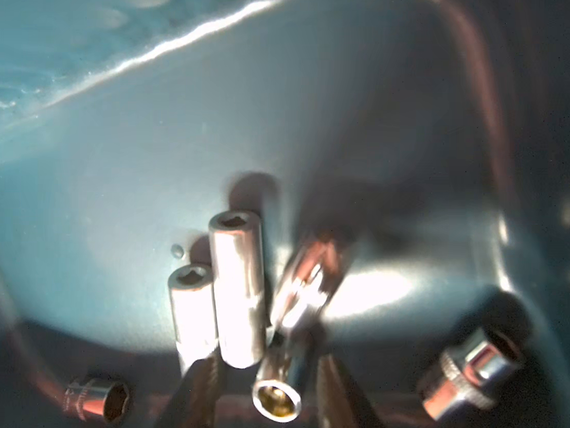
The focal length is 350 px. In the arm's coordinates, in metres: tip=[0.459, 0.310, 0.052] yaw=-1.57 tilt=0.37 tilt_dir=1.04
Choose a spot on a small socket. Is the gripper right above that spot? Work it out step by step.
Small socket: at (277, 395)
Spot straight below the gripper: (283, 329)
Offset right in the image ≈ 0.001 m
Offset up in the image ≈ -0.016 m
Image right, in the arm's axes = (cos(yaw), sin(yaw)) = (cos(-1.57), sin(-1.57)) = (0.001, -1.000)
Image up, in the arm's axes = (-sin(yaw), cos(yaw)) = (1.000, 0.001)
Move = offset right · image right + offset up · image up = 0.001 · (0.001, -1.000) + (-0.016) · (1.000, 0.001) = (-0.016, -0.001) m
New position = tip + move = (0.459, 0.310) + (-0.016, -0.001) = (0.443, 0.309) m
Length of the move = √((-0.016)² + (-0.001)²) = 0.016 m
Lined up (within 0.02 m)? 0.016 < 0.02, so yes
